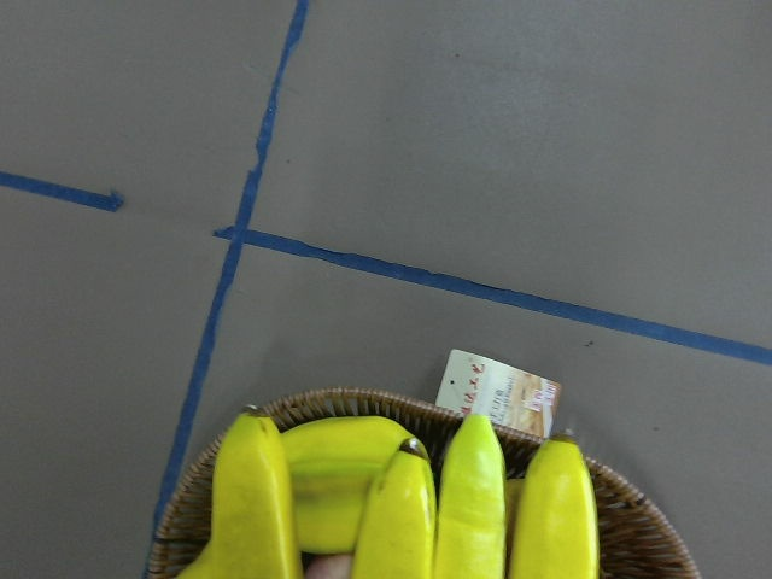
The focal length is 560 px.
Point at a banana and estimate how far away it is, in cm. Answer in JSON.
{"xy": [556, 527], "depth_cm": 26.1}
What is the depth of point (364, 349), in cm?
36.9
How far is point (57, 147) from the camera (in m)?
0.40
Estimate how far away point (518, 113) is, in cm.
38.0
